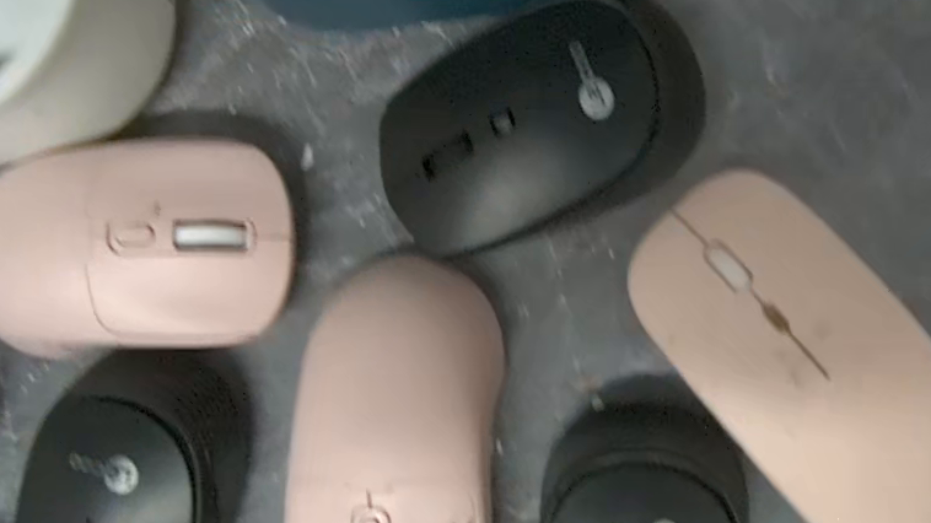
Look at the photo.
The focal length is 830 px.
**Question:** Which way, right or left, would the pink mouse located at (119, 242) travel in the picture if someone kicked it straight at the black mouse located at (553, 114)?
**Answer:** right

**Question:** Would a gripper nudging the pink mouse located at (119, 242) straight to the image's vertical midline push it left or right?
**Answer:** right

